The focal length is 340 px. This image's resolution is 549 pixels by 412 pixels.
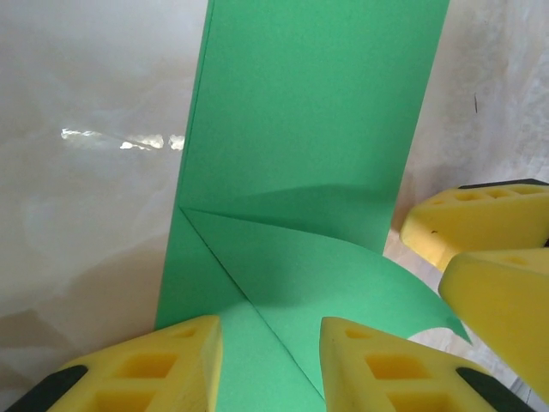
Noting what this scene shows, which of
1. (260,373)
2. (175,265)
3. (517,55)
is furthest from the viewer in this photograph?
(517,55)

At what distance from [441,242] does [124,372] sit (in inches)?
4.54

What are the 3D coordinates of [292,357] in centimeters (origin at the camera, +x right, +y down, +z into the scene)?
(0.8, 5.3, 11.9)

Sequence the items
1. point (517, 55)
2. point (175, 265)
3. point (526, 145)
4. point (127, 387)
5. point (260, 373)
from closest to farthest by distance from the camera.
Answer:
point (127, 387) → point (175, 265) → point (260, 373) → point (517, 55) → point (526, 145)

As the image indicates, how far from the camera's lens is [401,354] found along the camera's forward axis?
71 mm

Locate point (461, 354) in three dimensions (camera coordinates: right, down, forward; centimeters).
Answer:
(15.0, 11.3, 26.1)

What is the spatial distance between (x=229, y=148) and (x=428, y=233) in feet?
0.294

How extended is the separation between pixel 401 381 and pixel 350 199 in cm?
6.9

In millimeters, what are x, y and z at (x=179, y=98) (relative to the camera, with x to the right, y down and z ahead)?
(-19, -24, 72)

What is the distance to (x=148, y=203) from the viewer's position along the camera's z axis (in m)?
0.073

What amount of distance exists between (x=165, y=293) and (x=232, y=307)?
0.022m

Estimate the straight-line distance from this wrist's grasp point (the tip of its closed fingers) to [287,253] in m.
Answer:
0.024

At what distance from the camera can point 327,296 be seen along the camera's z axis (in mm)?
122

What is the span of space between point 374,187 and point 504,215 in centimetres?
4.8

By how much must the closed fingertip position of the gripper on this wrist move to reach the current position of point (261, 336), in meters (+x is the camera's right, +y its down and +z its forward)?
(-0.003, 0.006, 0.013)

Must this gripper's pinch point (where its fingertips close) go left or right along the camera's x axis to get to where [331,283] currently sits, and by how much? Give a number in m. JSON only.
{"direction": "right", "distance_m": 0.022}

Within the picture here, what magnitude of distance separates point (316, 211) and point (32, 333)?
3.12 inches

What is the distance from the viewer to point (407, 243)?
0.470 feet

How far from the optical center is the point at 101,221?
6.8 centimetres

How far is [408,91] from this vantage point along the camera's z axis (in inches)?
5.03

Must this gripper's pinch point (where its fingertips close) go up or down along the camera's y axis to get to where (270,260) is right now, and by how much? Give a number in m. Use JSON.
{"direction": "up", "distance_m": 0.019}

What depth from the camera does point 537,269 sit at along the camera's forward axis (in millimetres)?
70

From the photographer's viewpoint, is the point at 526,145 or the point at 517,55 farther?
the point at 526,145

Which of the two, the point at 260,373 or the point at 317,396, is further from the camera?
the point at 317,396

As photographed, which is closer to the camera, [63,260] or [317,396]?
[63,260]

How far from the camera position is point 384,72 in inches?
4.54

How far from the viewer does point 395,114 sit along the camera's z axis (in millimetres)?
126
